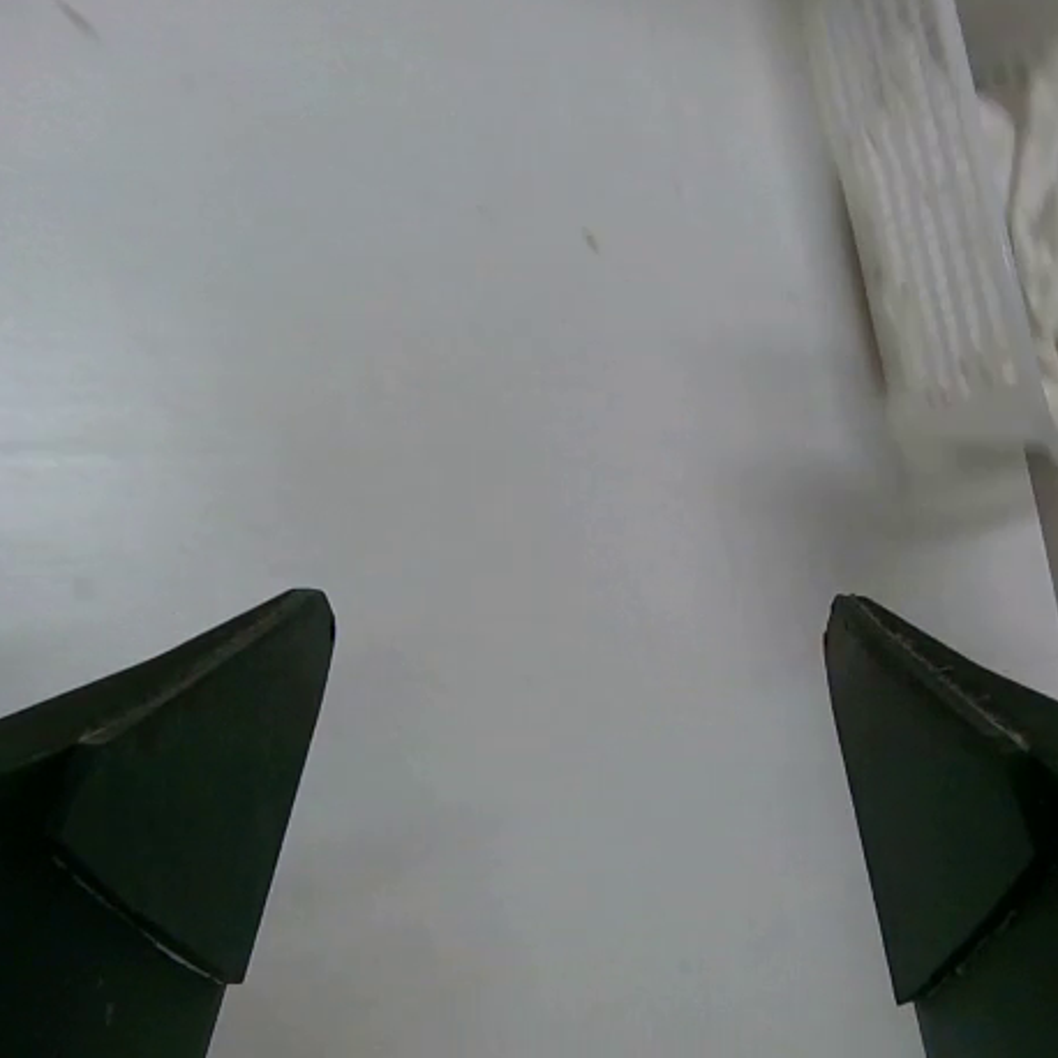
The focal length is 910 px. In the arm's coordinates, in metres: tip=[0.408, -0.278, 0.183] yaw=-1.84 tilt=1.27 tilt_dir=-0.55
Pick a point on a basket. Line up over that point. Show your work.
Basket: at (918, 31)
Spot straight below the gripper: (221, 680)
Offset right in the image ≈ 0.277 m
Offset up in the image ≈ 0.343 m
Image right, in the arm's axes = (cos(yaw), sin(yaw)) = (cos(-1.84), sin(-1.84)) = (-0.266, -0.964)
Image up, in the arm's axes = (-sin(yaw), cos(yaw)) = (0.964, -0.266)
Move = offset right × image right + offset up × image up = 0.277 × (-0.266, -0.964) + 0.343 × (0.964, -0.266) = (0.257, -0.358) m
New position = tip + move = (0.408, -0.278) + (0.257, -0.358) = (0.665, -0.636) m
Distance to move = √(0.257² + (-0.358)²) = 0.441 m
Lined up before the move (within 0.02 m)? 0.441 ≥ 0.02, so no
